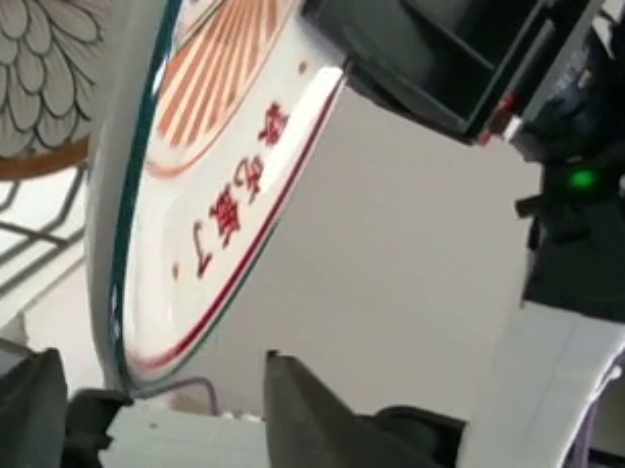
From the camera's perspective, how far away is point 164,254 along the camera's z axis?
183 mm

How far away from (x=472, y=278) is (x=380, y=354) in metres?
0.156

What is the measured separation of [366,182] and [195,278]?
2.706 feet

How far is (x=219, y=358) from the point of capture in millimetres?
1115

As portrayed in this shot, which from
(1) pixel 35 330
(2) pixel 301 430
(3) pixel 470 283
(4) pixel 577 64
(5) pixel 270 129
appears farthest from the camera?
(3) pixel 470 283

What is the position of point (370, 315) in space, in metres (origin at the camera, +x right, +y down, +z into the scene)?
(0.072, 0.106, 1.056)

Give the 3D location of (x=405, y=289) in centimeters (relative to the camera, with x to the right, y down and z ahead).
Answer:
(11.4, 7.0, 103.7)

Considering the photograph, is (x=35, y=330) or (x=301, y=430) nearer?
(x=301, y=430)

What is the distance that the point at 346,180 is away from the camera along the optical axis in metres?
1.018

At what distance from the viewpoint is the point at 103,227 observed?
0.131m

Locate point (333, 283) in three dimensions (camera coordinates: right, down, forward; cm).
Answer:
(2.5, 6.4, 105.2)

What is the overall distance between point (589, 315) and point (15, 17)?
0.321 meters

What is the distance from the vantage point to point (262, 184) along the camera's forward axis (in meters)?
0.238

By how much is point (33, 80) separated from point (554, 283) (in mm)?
276

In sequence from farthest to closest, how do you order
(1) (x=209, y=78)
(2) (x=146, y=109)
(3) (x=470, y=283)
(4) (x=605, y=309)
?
(3) (x=470, y=283)
(4) (x=605, y=309)
(1) (x=209, y=78)
(2) (x=146, y=109)

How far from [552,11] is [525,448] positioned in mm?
281

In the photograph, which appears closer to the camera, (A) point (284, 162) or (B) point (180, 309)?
(B) point (180, 309)

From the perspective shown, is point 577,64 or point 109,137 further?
point 577,64

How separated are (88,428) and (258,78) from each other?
49.1cm

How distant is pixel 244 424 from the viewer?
623 millimetres

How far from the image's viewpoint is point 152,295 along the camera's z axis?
6.85 inches

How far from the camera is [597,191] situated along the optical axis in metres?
0.374

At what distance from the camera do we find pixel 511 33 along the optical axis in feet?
0.949
